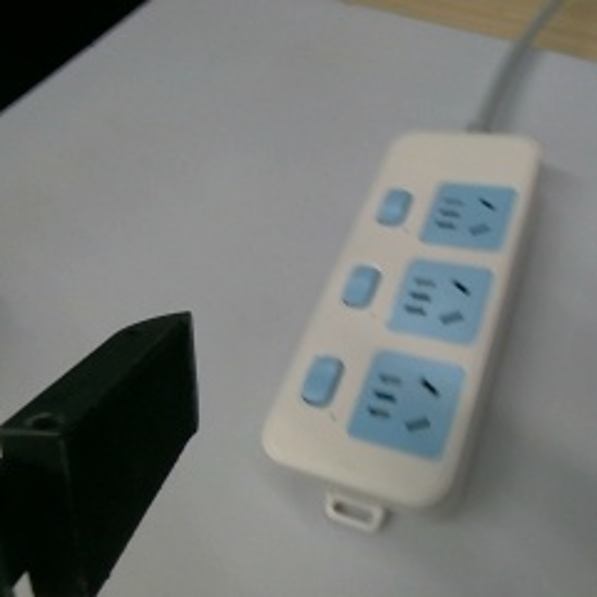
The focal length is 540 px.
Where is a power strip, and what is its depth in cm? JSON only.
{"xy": [379, 404], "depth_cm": 18.9}
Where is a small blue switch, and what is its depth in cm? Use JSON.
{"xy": [327, 366], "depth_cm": 20.2}
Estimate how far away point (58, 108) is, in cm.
43.0
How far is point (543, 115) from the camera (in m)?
0.283
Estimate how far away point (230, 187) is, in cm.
31.8
